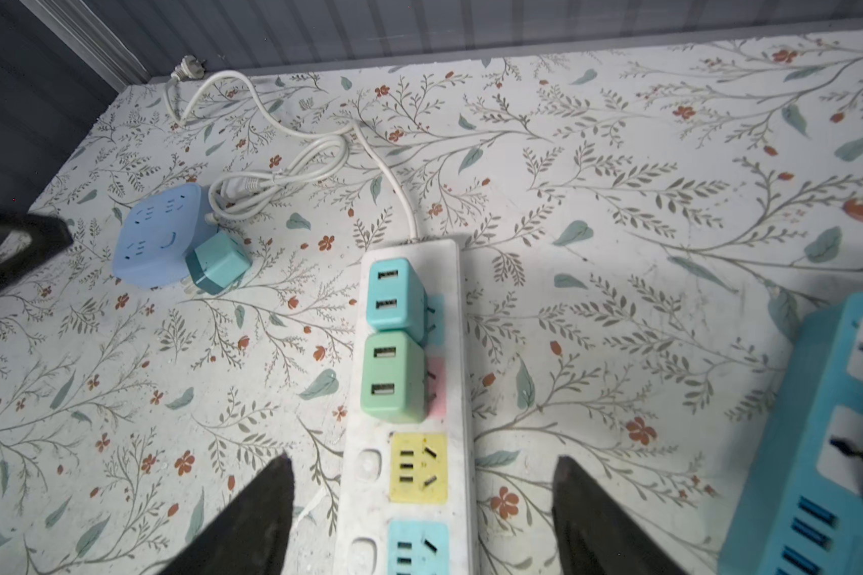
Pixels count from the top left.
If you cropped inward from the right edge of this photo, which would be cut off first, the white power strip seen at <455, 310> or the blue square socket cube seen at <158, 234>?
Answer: the white power strip
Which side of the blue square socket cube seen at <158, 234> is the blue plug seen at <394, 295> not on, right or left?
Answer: left
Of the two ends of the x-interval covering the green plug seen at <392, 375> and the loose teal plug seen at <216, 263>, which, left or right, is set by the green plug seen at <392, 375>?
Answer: right
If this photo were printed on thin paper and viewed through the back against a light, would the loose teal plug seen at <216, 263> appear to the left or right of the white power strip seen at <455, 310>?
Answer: right
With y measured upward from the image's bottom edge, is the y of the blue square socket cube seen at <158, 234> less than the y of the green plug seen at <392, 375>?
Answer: no
